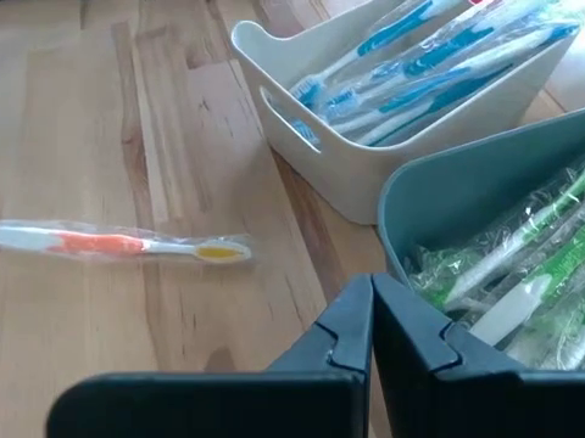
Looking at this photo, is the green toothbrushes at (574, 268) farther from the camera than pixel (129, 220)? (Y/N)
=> N
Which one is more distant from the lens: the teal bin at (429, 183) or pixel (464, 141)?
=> The more distant is pixel (464, 141).
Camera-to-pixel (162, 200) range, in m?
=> I'd estimate 0.276 metres.
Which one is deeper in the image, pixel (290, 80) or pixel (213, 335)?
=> I'd go with pixel (290, 80).
